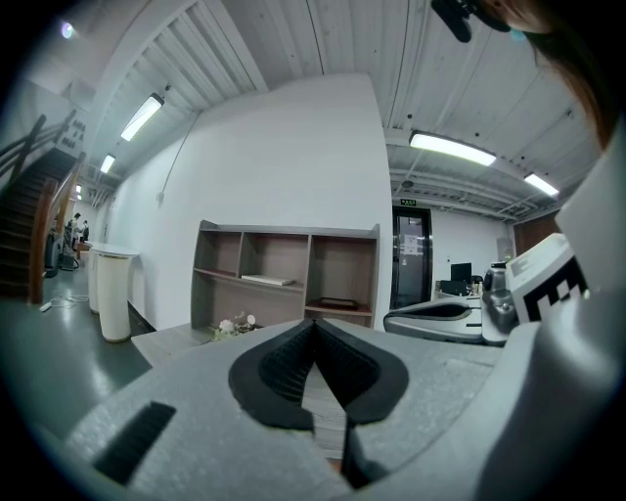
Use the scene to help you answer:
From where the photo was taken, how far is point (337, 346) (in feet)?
0.262

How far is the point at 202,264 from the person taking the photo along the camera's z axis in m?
0.703

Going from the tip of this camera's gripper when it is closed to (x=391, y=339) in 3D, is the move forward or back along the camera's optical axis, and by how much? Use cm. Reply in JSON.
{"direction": "back", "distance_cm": 3.9}

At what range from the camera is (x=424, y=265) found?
9.884 feet

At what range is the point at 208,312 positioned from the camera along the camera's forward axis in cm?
72.3

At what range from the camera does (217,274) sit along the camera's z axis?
2.015 ft

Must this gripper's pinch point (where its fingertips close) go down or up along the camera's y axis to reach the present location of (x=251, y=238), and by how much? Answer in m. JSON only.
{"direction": "up", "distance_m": 0.101}

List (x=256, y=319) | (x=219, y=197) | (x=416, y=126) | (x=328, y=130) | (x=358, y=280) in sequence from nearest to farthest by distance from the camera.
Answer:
(x=358, y=280) < (x=256, y=319) < (x=328, y=130) < (x=219, y=197) < (x=416, y=126)

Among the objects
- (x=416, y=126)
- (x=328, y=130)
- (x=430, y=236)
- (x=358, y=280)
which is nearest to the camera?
(x=358, y=280)

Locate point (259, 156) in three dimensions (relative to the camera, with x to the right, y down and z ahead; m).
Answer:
(-0.344, -0.592, 0.827)

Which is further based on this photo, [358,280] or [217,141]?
[217,141]

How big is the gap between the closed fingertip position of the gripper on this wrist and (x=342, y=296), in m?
0.556

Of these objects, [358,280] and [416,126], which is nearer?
[358,280]

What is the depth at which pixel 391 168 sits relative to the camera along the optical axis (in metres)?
2.144

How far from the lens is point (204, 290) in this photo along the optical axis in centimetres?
71.2

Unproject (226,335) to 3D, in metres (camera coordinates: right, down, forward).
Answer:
(-0.388, 0.389, 0.547)

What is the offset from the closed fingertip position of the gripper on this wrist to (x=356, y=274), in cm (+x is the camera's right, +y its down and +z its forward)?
(18.2, 6.3, 52.0)

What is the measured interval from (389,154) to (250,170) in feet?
7.254

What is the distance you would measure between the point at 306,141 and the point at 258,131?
0.420m

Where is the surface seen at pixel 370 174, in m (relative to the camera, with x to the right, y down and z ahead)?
(0.291, -0.377, 0.683)

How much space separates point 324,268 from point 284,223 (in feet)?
0.981

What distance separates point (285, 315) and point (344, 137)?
1028 mm

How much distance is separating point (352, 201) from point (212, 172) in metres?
1.011

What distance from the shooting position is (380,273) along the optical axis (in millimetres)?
611

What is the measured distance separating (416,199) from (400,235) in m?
0.913

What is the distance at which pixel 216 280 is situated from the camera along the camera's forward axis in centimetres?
75.1

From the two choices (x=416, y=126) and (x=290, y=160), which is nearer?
(x=290, y=160)
